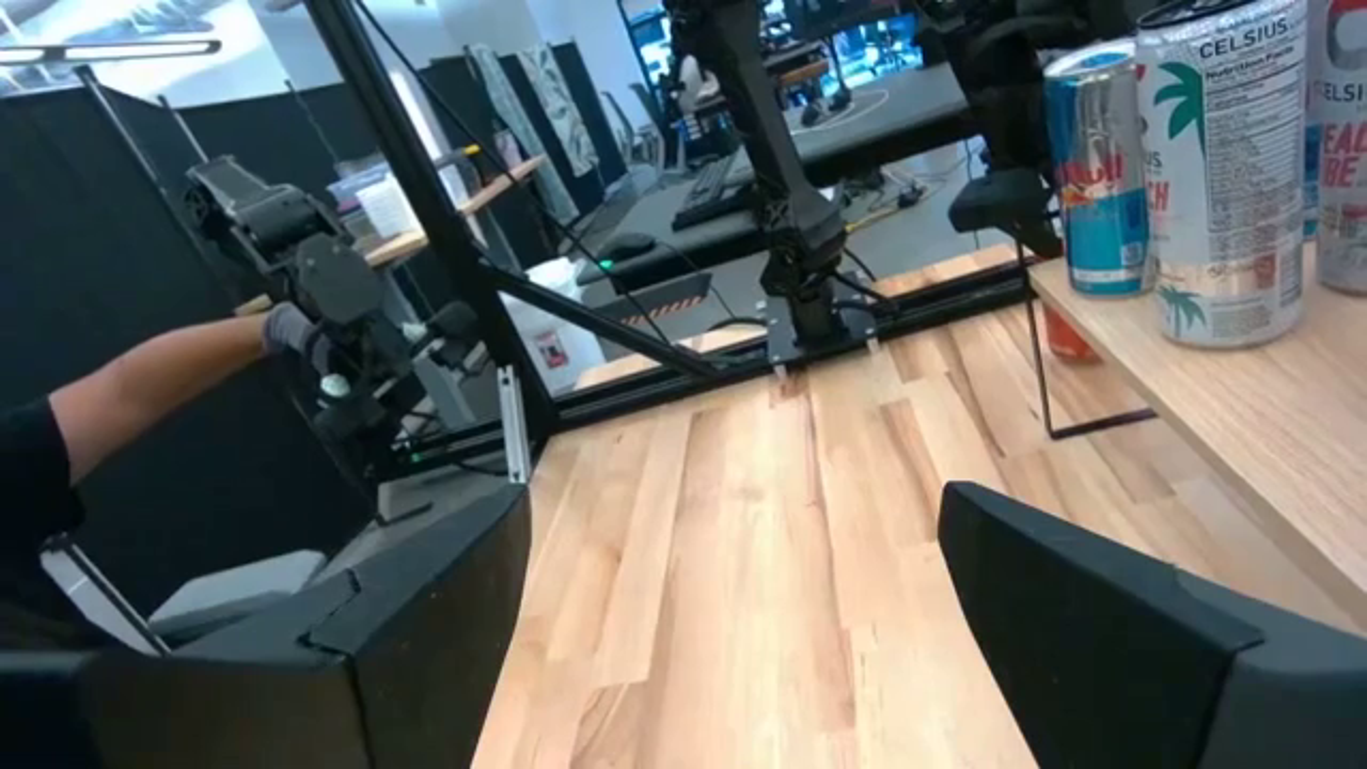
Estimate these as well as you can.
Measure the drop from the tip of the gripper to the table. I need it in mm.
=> 303 millimeters.
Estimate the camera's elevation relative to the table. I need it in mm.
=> 369 millimeters.
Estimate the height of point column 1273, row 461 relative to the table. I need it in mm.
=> 149 millimeters.
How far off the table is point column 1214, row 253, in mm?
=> 202 millimeters.
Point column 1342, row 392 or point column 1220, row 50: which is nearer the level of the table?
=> Point column 1342, row 392.
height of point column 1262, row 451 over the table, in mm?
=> 150 millimeters.
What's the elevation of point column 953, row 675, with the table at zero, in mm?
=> 0 millimeters.
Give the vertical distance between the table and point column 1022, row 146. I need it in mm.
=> 206 millimeters.
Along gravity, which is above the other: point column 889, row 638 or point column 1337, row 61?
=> Point column 1337, row 61.
